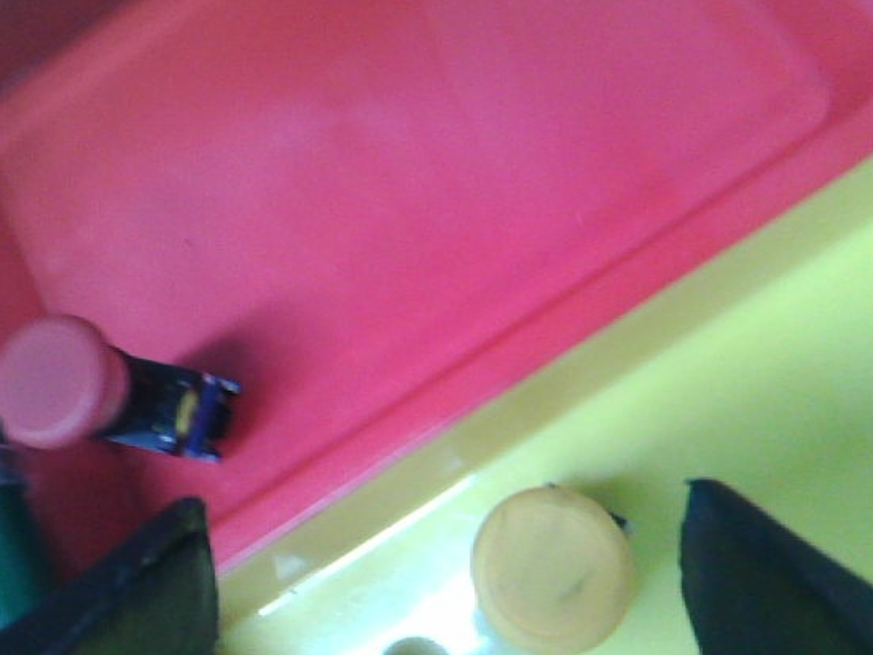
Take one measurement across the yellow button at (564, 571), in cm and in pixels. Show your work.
Physical span ≈ 3.8 cm
Edges: (472, 571), (633, 571)
Span in pixels = 633 - 472 = 161 px
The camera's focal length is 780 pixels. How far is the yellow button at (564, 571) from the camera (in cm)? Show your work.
Distance = focal length × physical span / span in pixels = 780 × 3.8 / 161 = 18.4 cm
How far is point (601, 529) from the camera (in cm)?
18.3
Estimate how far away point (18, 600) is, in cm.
22.3
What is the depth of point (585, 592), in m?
0.180
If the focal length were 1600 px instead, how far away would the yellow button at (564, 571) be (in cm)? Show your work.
Distance = focal length × physical span / span in pixels = 1600 × 3.8 / 161 = 37.8 cm
